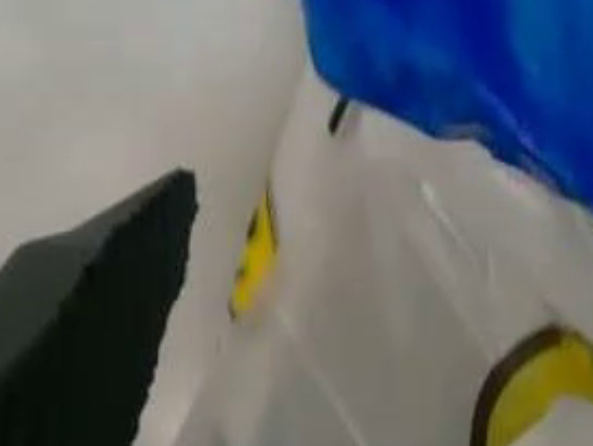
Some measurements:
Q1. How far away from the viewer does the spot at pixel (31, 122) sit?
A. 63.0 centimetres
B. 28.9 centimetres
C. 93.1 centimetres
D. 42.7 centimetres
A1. B

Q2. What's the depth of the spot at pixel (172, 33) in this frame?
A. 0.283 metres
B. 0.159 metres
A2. A

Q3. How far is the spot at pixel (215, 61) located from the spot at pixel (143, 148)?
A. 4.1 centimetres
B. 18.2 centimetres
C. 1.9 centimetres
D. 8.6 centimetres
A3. A

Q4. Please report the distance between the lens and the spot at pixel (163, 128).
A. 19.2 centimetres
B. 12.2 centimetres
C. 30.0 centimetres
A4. C

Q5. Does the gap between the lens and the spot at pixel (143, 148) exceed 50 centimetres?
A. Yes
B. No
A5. B

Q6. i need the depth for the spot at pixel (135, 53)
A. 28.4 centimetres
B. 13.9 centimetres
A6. A

